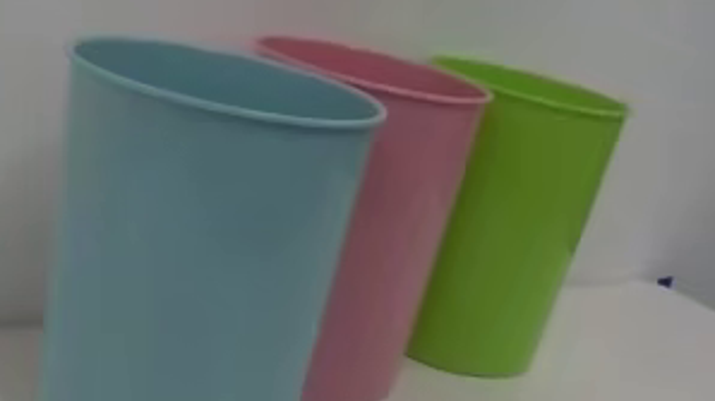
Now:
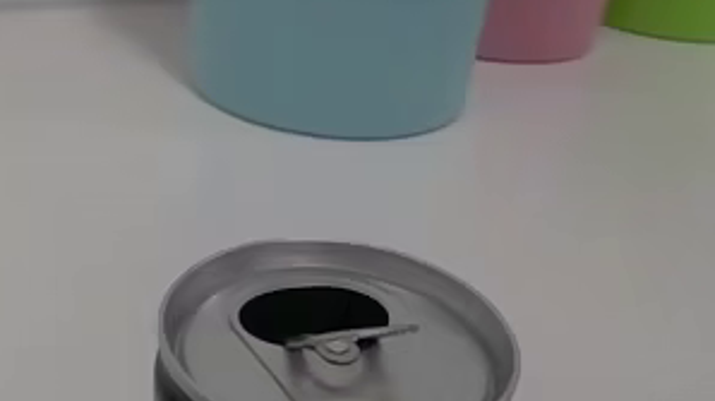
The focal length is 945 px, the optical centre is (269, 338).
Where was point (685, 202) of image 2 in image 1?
out of view
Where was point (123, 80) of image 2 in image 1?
out of view
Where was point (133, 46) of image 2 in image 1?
out of view
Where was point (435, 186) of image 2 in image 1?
out of view
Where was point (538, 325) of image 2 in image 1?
out of view
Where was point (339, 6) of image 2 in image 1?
out of view
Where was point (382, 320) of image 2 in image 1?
out of view
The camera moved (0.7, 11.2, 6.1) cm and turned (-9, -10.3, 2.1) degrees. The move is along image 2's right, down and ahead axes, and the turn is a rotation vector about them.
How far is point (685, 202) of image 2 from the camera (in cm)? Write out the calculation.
In image 1: out of view, so can't triangulate
Depth ~ 43.2 cm
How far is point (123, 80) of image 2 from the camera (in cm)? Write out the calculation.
In image 1: out of view, so can't triangulate
Depth ~ 50.5 cm
